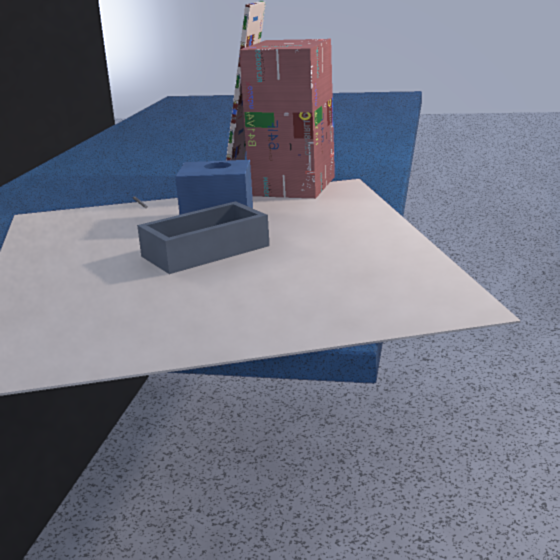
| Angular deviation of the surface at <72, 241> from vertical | 90° |
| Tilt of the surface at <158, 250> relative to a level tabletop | 90° |
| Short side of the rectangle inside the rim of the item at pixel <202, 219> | 2.0 inches |
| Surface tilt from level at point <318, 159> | 90° |
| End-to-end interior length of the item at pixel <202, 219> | 4.0 inches |
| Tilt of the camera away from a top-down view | 67° |
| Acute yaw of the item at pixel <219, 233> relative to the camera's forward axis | 57° |
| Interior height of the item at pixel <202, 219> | 1.1 inches |
